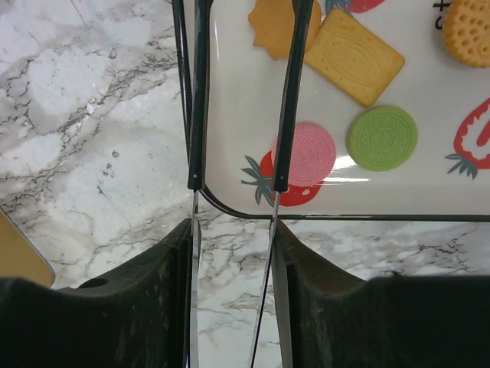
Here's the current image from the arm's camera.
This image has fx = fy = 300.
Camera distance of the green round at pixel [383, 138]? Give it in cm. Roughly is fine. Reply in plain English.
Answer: The z-distance from the camera to the green round at pixel [383, 138] is 20cm.
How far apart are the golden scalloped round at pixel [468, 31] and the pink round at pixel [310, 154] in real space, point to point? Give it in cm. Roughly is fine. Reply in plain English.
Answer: The segment joining the golden scalloped round at pixel [468, 31] and the pink round at pixel [310, 154] has a length of 11cm.
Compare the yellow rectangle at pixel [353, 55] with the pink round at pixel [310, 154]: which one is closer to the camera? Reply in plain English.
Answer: The yellow rectangle at pixel [353, 55] and the pink round at pixel [310, 154] differ in depth, and the closer of them is the yellow rectangle.
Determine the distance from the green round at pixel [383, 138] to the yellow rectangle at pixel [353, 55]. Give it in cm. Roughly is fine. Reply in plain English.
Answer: The segment joining the green round at pixel [383, 138] and the yellow rectangle at pixel [353, 55] has a length of 6cm.
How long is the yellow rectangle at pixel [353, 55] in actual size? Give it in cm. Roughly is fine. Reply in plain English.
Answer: Judging from the image, the yellow rectangle at pixel [353, 55] is about 5cm long.
